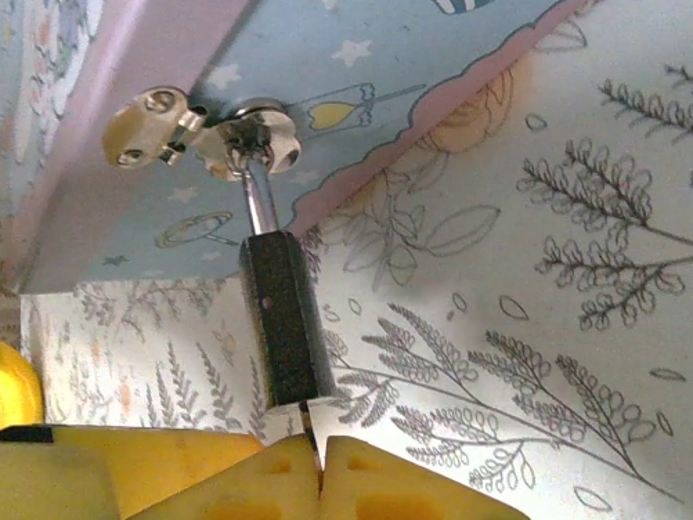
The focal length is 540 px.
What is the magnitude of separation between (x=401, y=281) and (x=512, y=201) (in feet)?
0.115

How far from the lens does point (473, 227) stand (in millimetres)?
119

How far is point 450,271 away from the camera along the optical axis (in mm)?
123

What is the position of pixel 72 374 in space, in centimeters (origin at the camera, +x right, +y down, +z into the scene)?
(-19.7, 8.2, 37.5)

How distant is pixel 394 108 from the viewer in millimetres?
112

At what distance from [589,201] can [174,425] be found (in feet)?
0.666

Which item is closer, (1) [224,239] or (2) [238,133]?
(2) [238,133]

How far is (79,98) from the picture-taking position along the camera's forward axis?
0.086 m

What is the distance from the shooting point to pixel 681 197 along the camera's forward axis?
0.291ft

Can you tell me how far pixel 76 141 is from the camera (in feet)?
0.299

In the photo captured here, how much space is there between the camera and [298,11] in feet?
0.264

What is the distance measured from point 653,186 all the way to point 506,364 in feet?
0.142

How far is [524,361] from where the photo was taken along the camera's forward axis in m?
0.109

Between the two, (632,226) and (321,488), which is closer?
(321,488)

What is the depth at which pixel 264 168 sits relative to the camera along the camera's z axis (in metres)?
0.101

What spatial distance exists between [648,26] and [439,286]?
0.063 m

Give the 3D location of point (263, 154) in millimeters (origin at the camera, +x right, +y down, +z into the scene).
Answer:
(-16, -20, 100)

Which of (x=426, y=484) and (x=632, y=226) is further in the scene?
(x=632, y=226)

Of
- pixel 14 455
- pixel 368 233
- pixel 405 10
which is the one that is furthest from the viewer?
pixel 368 233

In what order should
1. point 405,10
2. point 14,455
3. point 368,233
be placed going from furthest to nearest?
point 368,233 > point 405,10 > point 14,455

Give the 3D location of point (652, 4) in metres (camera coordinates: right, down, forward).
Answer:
(0.050, -0.042, 0.092)

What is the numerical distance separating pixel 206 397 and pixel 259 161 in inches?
5.60

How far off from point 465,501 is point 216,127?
0.071 m
